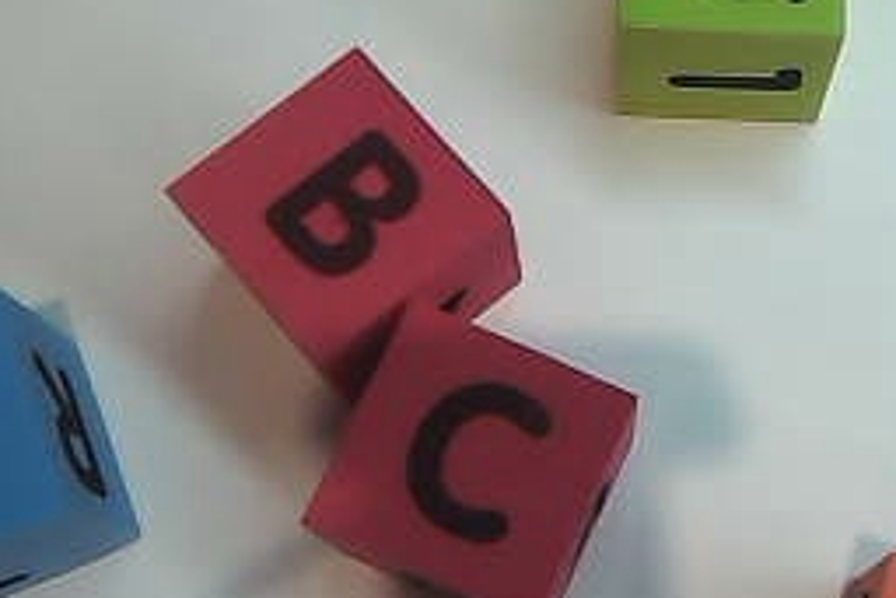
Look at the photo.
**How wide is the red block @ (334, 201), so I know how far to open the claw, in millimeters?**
Maybe 49 mm.

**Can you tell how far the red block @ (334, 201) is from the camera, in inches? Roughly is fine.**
Its depth is about 13 in.

